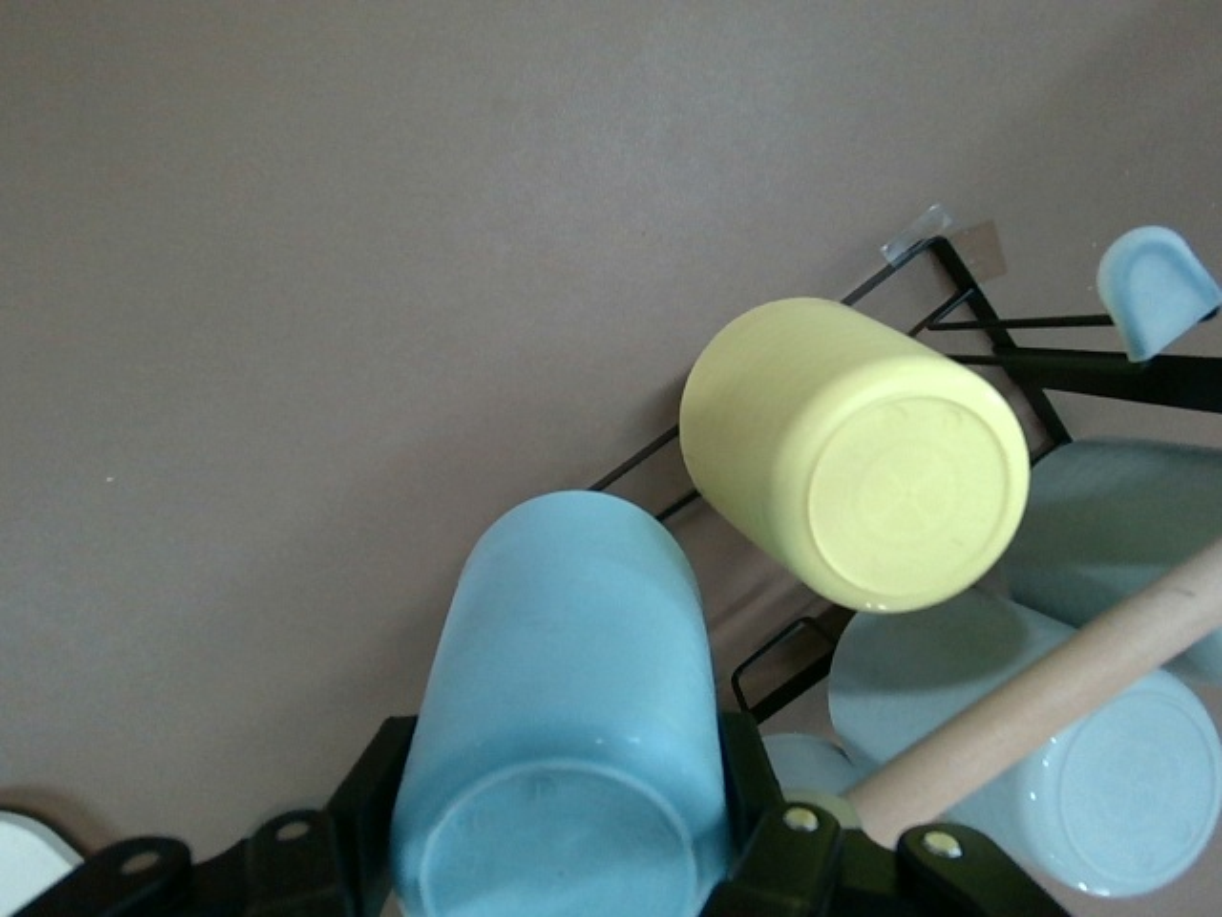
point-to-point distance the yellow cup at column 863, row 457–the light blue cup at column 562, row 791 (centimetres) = 9.0
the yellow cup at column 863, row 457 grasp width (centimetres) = 5.7
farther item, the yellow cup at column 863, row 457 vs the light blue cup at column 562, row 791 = yellow cup
